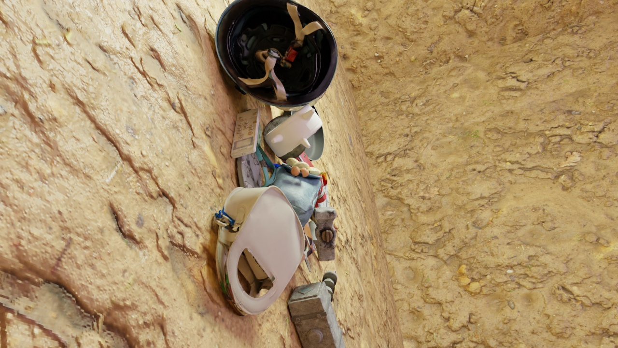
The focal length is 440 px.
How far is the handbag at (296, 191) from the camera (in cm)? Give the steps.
Edges: (321, 177), (302, 227)
Physical size across the view ≈ 12.0 cm
Apparent size = √((321 − 302)² + (227 − 177)²) = 53 px
Depth = focal length × physical size ÷ apparent size = 440 × 12.0 ÷ 53 = 99.6 cm
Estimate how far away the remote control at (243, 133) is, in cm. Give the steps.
Edges: (250, 109), (243, 156)
Physical size across the view ≈ 9.6 cm
Apparent size = √((250 − 243)² + (156 − 109)²) = 48 px
Depth = focal length × physical size ÷ apparent size = 440 × 9.6 ÷ 48 = 88.0 cm
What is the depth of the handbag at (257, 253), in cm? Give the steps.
Edges: (257, 187), (257, 314)
Physical size across the view ≈ 21.6 cm
Apparent size = 314 − 187 = 127 px
Depth = focal length × physical size ÷ apparent size = 440 × 21.6 ÷ 127 = 74.8 cm
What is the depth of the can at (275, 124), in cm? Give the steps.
Edges: (277, 116), (296, 157)
Physical size across the view ≈ 11.4 cm
Apparent size = √((296 − 277)² + (157 − 116)²) = 45 px
Depth = focal length × physical size ÷ apparent size = 440 × 11.4 ÷ 45 = 111.5 cm
